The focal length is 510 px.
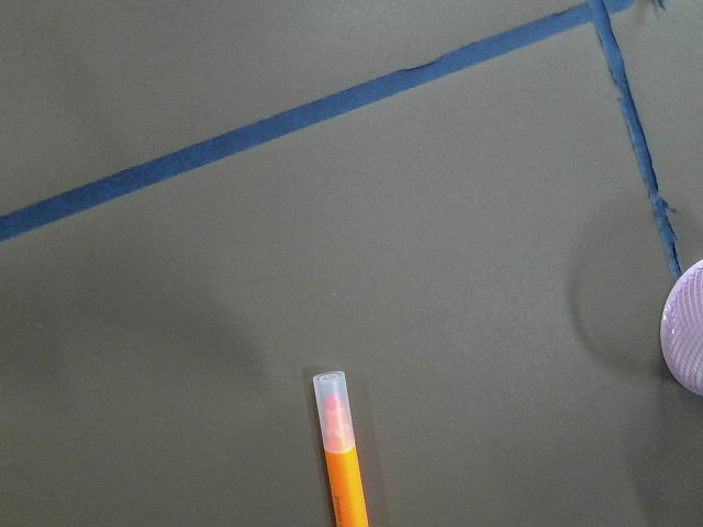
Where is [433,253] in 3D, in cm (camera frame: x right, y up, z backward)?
(4.1, 0.7, -25.6)

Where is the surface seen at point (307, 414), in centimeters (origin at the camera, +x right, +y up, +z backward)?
(-2.2, -7.3, -25.0)

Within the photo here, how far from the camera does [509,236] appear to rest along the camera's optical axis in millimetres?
262

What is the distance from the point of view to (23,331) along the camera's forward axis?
225 millimetres

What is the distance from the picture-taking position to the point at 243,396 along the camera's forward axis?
244 millimetres

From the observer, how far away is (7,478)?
0.228 meters

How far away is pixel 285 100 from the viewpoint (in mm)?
237

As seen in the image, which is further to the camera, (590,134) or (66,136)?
(590,134)

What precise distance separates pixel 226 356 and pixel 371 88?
14.5 cm

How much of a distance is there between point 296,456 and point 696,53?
300 mm

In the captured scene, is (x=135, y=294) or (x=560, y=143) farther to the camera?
(x=560, y=143)

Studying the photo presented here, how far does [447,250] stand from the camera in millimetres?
257

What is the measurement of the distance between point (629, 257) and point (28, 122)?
0.300 meters

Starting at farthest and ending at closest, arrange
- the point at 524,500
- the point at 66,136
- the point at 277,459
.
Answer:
the point at 524,500 → the point at 277,459 → the point at 66,136

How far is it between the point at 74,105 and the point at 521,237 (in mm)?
219

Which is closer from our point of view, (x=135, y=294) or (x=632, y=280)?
(x=135, y=294)

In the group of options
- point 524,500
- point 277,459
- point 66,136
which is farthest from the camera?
point 524,500

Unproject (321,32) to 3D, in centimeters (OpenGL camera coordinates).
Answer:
(-1.4, 10.9, -23.8)

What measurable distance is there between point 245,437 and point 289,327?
5.7 cm

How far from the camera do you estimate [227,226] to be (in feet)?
0.779

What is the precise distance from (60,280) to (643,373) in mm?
300

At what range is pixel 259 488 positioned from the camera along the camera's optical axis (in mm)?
248

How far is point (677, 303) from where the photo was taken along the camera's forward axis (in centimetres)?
27.6
